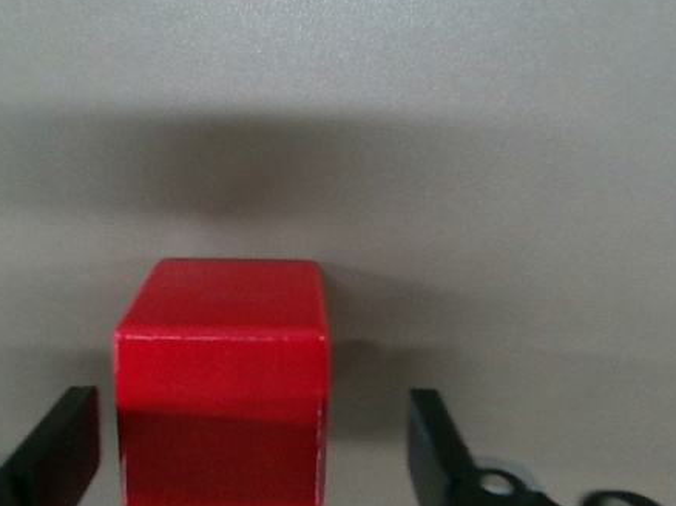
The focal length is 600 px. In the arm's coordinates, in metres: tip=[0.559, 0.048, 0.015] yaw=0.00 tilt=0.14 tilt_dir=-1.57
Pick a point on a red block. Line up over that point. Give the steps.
Red block: pixel (223, 408)
Where the gripper would land: (254, 408)
Offset right in the image: about -0.005 m
Offset up in the image: about 0.015 m
Image right, in the arm's axes = (cos(yaw), sin(yaw)) = (cos(0.00), sin(0.00)) = (1.000, 0.000)
Image up, in the arm's axes = (-sin(yaw), cos(yaw)) = (0.000, 1.000)
Move = offset right * image right + offset up * image up = -0.005 * (1.000, 0.000) + 0.015 * (0.000, 1.000) = (-0.005, 0.015) m
Goal = tip + move = (0.559, 0.048) + (-0.005, 0.015) = (0.554, 0.063) m
Distance to move = sqrt((-0.005)^2 + 0.015^2) = 0.016 m
Lined up before moving (within 0.02 m)? 0.016 < 0.02, so yes
